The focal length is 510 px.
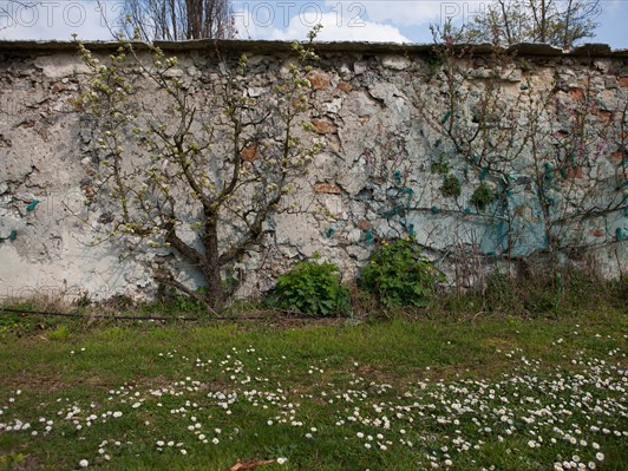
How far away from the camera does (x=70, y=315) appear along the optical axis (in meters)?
4.95

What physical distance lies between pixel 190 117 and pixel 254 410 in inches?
135

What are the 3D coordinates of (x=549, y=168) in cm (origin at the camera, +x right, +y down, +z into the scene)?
(272, -78, 580)

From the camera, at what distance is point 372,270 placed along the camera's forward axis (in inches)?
212

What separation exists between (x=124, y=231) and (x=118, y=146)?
38.2 inches

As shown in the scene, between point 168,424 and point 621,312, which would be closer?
point 168,424

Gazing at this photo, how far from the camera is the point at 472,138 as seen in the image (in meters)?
5.60

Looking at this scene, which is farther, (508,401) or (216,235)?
(216,235)

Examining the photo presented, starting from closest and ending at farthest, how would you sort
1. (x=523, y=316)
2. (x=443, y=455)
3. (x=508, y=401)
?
(x=443, y=455) → (x=508, y=401) → (x=523, y=316)

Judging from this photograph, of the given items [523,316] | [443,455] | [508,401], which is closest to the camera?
[443,455]

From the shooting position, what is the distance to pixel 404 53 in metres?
5.63

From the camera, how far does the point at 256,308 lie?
17.7 feet

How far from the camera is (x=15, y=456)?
251cm

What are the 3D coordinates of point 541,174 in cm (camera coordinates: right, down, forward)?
(261, -70, 577)

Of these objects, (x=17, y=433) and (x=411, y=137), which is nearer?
(x=17, y=433)

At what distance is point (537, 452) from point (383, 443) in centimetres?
83

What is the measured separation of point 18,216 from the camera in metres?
5.38

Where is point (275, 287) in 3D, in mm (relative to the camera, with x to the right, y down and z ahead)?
(-419, 569, 5540)

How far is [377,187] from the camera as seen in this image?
566 cm

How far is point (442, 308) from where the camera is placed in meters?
5.32

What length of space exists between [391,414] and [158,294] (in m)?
3.23

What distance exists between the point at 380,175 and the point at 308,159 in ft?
2.72

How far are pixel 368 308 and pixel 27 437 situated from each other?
3.25 meters
